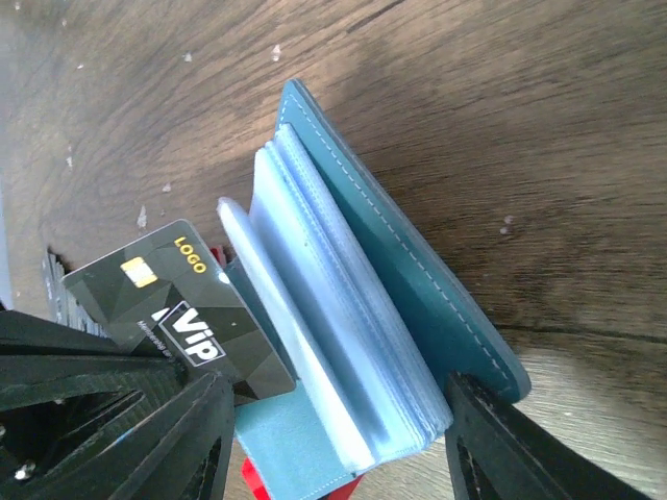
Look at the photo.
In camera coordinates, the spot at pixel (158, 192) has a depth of 25 cm.
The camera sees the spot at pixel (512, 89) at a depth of 11 cm.
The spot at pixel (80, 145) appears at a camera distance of 35 cm.
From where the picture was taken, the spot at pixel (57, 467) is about 16 cm away.
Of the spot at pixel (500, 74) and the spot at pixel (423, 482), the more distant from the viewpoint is the spot at pixel (423, 482).
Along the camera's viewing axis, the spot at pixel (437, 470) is 13 cm out.
